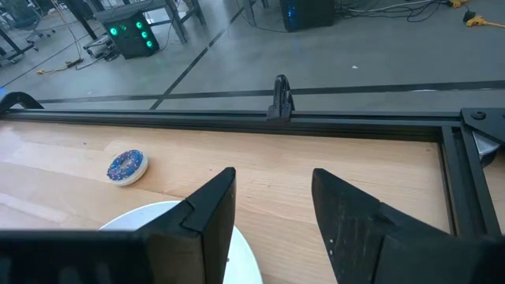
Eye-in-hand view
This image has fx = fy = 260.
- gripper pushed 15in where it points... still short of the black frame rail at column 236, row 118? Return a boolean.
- False
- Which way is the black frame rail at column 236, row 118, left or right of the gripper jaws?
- Left
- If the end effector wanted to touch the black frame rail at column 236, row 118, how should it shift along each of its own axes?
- Left by 1.2in / down by 1.2in / forward by 8.3in
